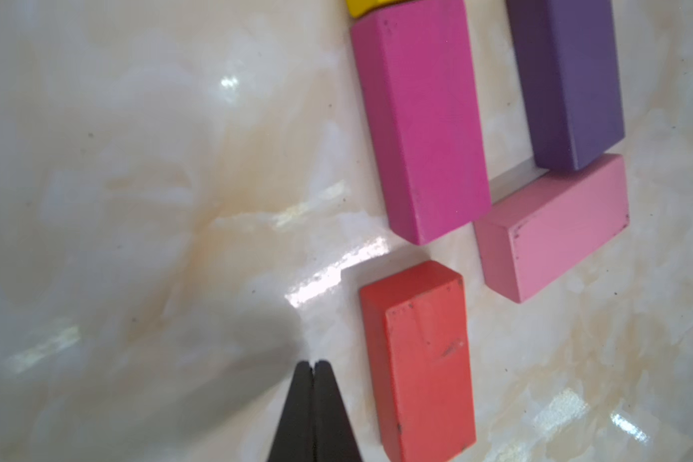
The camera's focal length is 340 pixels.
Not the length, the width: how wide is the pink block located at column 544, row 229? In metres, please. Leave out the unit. 0.032
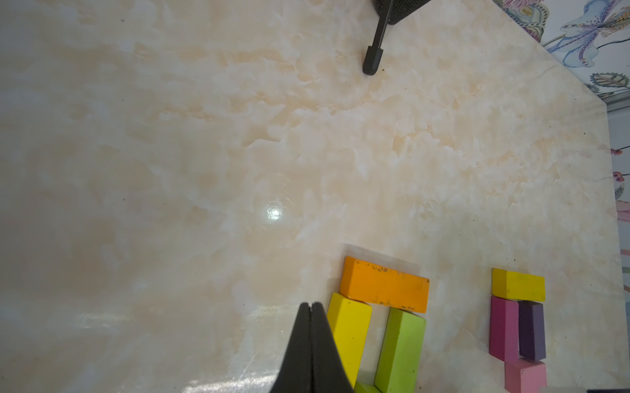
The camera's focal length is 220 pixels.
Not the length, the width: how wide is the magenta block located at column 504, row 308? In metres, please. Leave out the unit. 0.030
